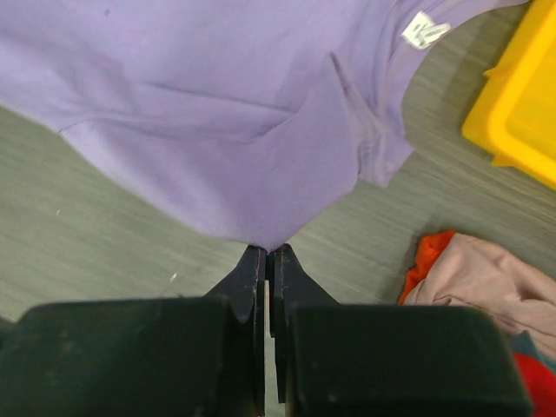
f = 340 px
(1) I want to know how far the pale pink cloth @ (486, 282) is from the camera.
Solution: 251 millimeters.
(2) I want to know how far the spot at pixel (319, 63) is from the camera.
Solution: 262 millimeters.
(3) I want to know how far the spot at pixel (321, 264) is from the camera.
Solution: 303 millimeters.
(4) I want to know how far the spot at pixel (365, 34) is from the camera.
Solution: 257 millimeters.
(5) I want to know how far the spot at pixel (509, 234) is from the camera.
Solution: 308 millimeters.
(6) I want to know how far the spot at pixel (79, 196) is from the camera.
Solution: 284 millimeters.
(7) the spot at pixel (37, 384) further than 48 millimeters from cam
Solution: No.
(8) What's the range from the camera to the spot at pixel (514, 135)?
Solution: 293 millimeters.
